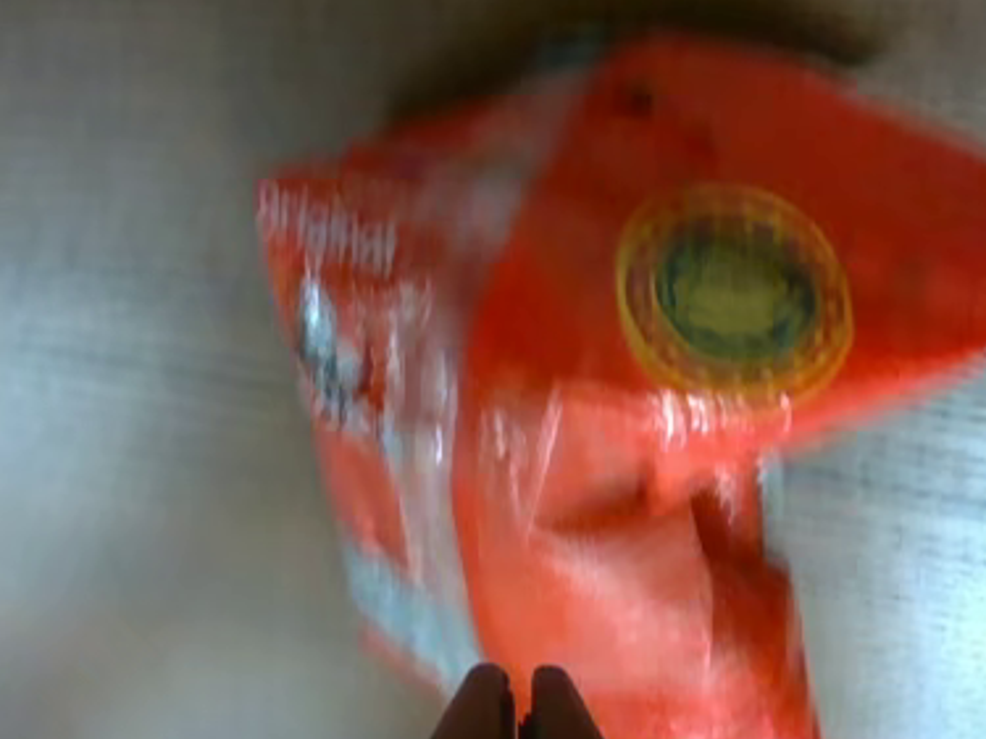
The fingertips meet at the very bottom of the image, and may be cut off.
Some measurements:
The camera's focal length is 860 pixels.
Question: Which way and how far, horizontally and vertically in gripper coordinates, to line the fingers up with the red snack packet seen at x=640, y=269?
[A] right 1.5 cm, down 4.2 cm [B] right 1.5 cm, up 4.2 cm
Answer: B

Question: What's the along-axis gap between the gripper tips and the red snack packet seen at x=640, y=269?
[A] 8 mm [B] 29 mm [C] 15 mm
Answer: B

